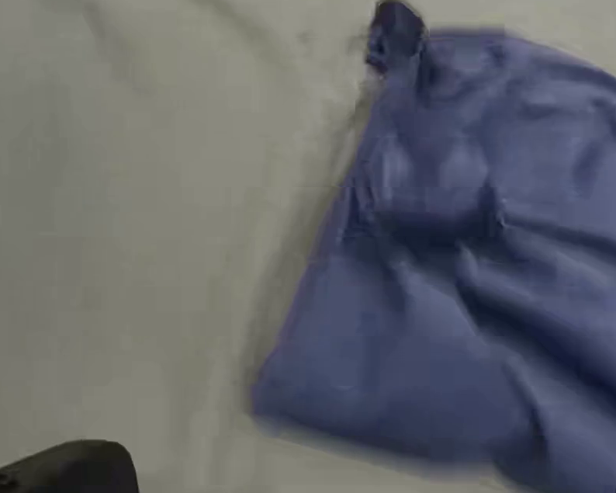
What distance is the surface at x=591, y=151 from the camera at (centimeters)? Answer: 21.4cm.
If I'm looking through this camera, how far away is the surface at x=210, y=101 (centimeters)? Answer: 21.4cm.
Would you say the surface at x=196, y=275 or the surface at x=19, y=23 is farther from the camera? Answer: The surface at x=19, y=23.
Could you estimate how far the surface at x=169, y=29 is from the camera (centimeters)? Answer: 24.7cm.
